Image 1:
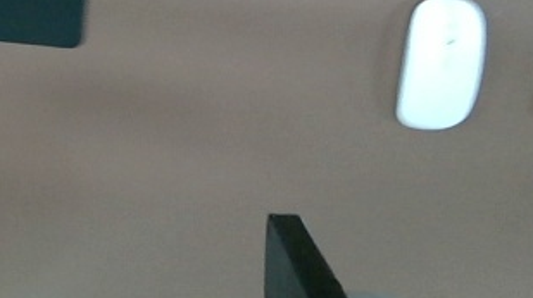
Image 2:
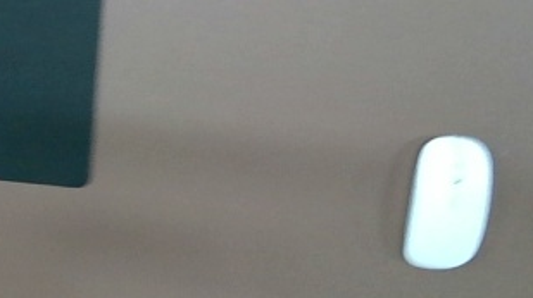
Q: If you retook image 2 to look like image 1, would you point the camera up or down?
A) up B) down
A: B
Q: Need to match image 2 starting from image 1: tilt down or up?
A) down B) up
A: B
